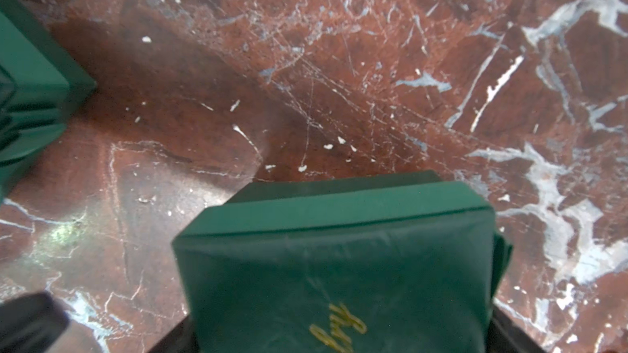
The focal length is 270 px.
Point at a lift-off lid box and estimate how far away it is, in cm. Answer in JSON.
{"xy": [334, 270], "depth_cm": 7.0}
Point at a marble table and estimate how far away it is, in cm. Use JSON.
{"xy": [384, 57], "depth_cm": 11.0}
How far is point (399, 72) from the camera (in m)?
0.11
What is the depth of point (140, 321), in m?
0.14
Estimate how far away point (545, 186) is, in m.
0.12
